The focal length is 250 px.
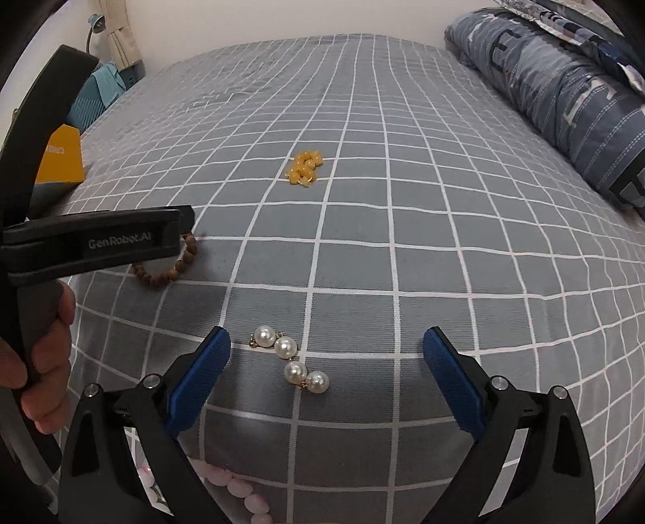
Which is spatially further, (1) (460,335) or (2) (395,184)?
(2) (395,184)

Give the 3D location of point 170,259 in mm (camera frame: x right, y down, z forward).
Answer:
(-119, -2, 158)

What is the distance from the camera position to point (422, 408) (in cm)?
10.4

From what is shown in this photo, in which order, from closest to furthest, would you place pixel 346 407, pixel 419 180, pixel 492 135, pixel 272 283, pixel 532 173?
1. pixel 346 407
2. pixel 272 283
3. pixel 419 180
4. pixel 532 173
5. pixel 492 135

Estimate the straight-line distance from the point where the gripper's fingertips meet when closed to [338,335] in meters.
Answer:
0.004

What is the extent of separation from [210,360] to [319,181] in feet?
0.542

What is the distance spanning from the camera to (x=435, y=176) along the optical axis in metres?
0.211

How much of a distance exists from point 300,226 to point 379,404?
12.5cm

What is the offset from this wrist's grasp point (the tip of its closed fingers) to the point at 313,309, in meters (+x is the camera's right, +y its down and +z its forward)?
(-0.010, -0.010, 0.008)

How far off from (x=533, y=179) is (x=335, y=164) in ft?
0.812

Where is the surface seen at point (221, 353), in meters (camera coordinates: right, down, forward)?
(-0.050, 0.041, 0.100)

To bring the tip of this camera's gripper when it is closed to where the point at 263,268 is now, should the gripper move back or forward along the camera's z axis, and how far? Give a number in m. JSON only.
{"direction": "forward", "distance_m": 0.024}

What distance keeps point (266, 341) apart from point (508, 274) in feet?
0.550

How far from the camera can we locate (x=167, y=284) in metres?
0.146

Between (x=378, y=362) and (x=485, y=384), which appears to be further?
(x=378, y=362)

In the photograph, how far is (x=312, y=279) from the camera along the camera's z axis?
0.488 feet

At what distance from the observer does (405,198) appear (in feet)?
0.625

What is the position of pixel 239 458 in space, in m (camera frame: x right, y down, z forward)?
(-0.045, 0.099, 0.090)

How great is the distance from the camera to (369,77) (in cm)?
46.2

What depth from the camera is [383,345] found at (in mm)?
125

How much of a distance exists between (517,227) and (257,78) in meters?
0.638

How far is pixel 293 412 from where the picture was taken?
0.348 ft

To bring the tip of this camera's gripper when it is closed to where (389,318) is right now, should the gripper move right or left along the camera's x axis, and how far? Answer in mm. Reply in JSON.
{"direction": "right", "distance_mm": 33}

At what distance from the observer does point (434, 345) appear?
0.101 m

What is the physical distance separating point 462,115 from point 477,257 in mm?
344

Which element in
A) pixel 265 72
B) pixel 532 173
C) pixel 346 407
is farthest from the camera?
pixel 265 72

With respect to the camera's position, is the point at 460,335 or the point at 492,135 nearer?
the point at 460,335
